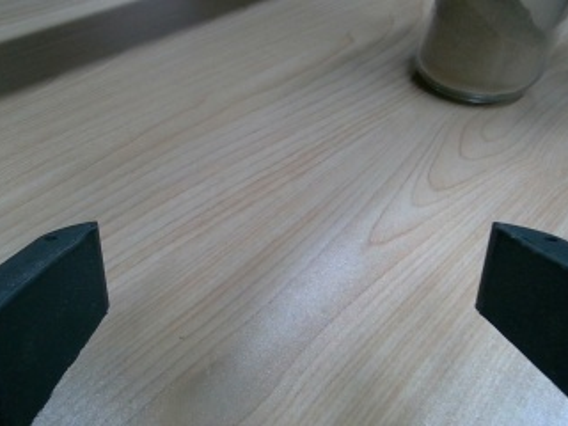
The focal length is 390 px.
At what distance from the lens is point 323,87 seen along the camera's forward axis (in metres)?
0.25

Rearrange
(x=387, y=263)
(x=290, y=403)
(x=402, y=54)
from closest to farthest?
(x=290, y=403) < (x=387, y=263) < (x=402, y=54)

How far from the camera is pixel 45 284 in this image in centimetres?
6.6

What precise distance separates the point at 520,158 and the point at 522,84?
0.204 ft

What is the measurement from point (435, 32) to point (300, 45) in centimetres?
9.7

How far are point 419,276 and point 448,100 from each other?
14.2cm

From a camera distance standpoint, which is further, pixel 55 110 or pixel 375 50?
pixel 375 50

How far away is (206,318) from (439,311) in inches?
3.39

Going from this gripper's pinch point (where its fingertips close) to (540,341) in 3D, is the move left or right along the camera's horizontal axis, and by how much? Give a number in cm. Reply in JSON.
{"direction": "right", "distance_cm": 4.9}

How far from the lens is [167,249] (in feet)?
0.52

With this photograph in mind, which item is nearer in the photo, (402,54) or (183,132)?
(183,132)

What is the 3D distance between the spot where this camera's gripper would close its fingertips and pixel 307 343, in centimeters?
4.4

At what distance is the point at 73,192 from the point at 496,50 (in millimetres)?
241

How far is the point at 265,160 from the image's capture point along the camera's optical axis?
0.20 metres

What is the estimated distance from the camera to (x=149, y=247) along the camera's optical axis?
0.520 feet

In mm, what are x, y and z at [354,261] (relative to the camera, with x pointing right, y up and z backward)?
(28, -20, -161)

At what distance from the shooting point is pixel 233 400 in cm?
12.1

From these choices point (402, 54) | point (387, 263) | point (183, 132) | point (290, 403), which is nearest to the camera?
point (290, 403)

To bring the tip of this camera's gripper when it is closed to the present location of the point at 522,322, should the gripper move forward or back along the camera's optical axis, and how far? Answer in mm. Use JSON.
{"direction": "back", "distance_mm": 31}

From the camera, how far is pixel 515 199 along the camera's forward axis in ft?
0.63

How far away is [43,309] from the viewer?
0.216 ft

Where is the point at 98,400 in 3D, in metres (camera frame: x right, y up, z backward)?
(-0.059, -0.059, -0.117)

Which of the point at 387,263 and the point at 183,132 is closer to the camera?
the point at 387,263

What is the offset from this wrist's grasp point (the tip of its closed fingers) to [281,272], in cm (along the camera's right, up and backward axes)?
(-0.1, -1.6, -4.1)

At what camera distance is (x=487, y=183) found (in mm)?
198

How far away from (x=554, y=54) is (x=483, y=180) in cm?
17.5

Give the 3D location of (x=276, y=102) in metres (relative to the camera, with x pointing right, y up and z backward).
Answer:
(-0.005, 0.069, -0.240)
